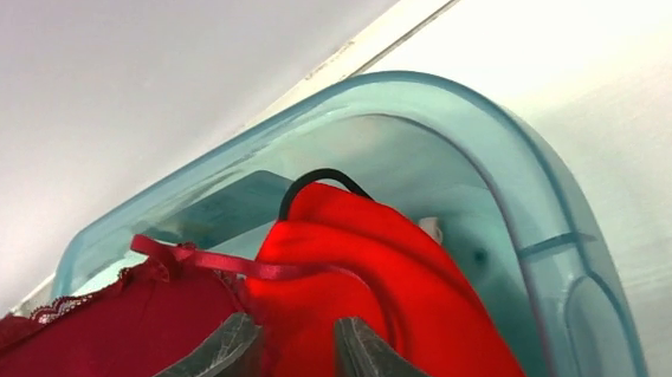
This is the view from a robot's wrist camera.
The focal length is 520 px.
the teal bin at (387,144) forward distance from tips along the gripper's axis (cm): 7.4
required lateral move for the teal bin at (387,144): right
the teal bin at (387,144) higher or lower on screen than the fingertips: higher
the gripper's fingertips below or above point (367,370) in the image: above
